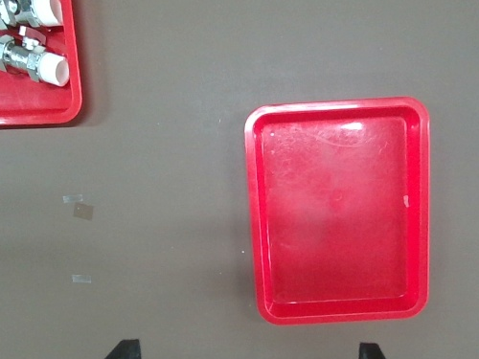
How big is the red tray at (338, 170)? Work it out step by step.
True size ≈ 32.8 cm
Opposite edges: (335, 103), (348, 321)
Size in the image = √((348 − 335)² + (321 − 103)²) = 218 px
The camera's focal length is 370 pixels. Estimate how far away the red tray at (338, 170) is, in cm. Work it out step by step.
Depth = focal length × true size ÷ size in the image = 370 × 32.8 ÷ 218 = 55.7 cm
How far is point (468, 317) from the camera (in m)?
0.600
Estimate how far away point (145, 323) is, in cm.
61.1
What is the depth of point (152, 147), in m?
0.564
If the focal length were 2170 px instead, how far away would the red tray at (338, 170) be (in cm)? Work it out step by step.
Depth = focal length × true size ÷ size in the image = 2170 × 32.8 ÷ 218 = 326.5 cm
